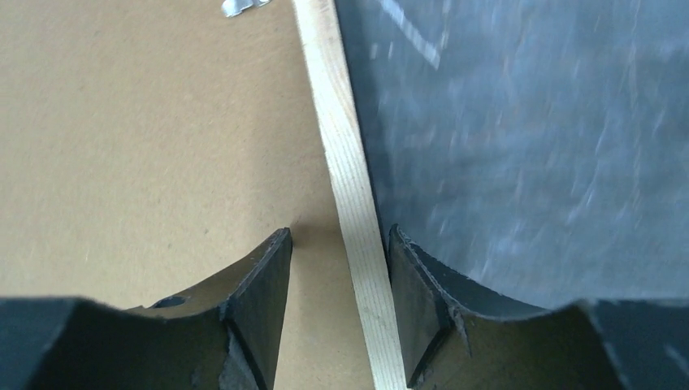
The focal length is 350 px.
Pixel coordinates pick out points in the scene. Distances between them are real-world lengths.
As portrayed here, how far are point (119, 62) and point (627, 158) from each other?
22.5 centimetres

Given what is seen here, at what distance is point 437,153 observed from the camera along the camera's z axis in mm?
152

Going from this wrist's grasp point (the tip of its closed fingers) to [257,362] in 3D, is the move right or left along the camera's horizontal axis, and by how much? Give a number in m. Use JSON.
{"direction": "left", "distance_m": 0.020}

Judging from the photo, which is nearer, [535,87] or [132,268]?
[535,87]

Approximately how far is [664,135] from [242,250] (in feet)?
0.601

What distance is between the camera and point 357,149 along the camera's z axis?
14.9 cm

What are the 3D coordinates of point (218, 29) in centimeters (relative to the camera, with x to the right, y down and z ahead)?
(-5.5, -7.4, 15.5)

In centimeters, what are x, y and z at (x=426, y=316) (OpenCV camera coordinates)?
(2.0, 2.8, 8.1)

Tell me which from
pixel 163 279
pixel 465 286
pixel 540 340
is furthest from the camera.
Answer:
pixel 163 279

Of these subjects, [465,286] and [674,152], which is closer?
[465,286]

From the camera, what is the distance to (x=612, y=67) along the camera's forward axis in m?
0.139

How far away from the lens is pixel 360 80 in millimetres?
154

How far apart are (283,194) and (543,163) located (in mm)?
112

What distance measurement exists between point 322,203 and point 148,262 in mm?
90

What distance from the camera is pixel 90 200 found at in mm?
170

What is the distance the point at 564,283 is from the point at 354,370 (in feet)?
0.334

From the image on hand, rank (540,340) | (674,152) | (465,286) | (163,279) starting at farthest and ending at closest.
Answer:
(163,279)
(674,152)
(465,286)
(540,340)

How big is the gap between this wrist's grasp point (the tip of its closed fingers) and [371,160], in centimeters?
3.6

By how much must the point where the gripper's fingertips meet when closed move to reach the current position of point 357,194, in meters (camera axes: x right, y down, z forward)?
(0.008, -0.017, 0.002)

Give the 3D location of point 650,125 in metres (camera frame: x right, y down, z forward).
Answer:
(0.123, -0.028, 0.139)

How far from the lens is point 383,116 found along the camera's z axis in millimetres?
154

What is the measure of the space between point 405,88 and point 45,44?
17.2 centimetres

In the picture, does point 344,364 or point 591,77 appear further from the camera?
point 344,364

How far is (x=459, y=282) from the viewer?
0.289 ft

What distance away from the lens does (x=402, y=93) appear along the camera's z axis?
5.96 inches

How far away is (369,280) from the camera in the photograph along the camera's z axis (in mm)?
157

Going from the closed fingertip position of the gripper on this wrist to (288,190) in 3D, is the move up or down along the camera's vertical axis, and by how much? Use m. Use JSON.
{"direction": "up", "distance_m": 0.019}
